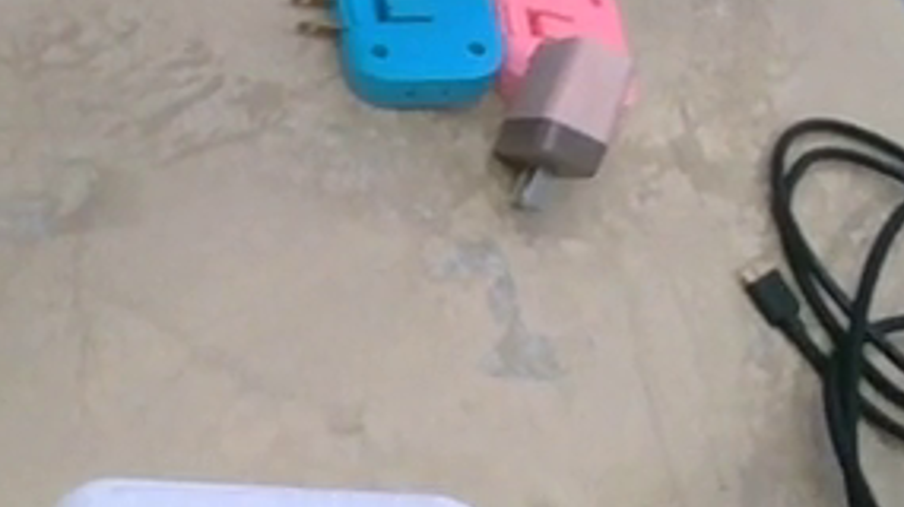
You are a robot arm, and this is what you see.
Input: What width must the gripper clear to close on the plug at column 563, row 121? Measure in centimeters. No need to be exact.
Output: 4
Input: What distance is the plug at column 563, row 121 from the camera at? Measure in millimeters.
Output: 463
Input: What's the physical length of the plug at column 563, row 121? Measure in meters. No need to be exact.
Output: 0.06
